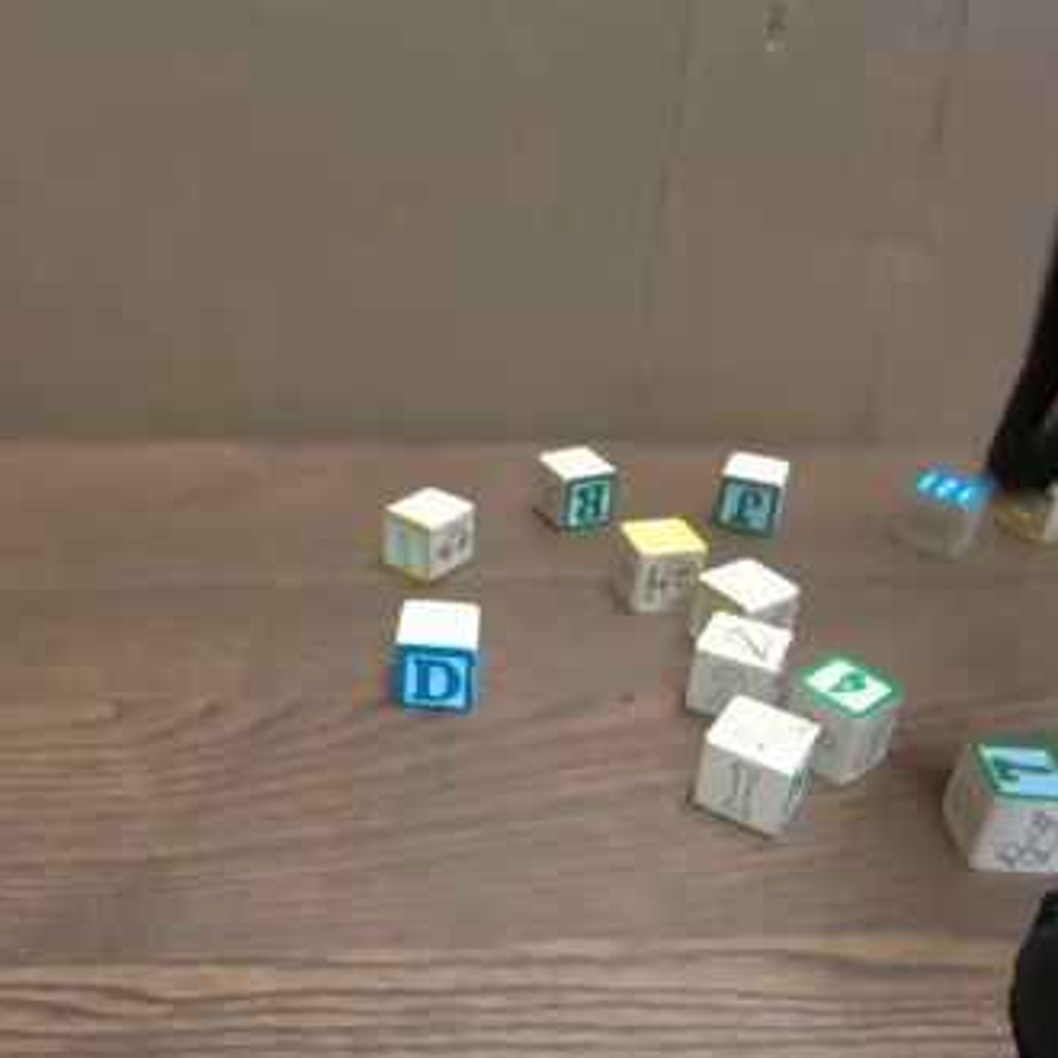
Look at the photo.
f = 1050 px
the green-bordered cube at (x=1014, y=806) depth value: 12.6 in.
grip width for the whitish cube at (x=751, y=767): 1.2 in.
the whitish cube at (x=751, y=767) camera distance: 13.2 in.
